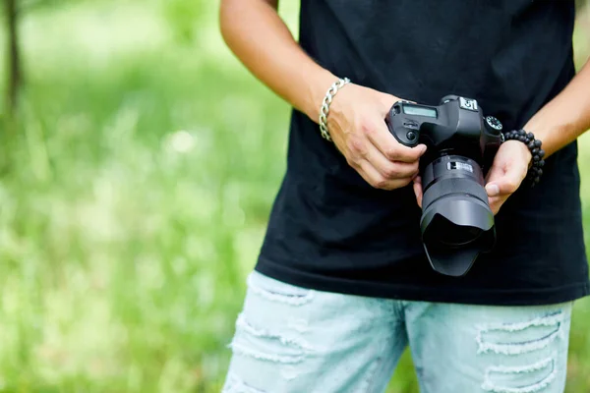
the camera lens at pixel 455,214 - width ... 0.08m
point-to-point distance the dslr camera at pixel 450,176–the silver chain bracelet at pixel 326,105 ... 0.19m
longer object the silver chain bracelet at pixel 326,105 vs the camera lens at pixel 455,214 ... the camera lens
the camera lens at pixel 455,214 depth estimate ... 1.34m
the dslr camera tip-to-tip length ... 0.21m
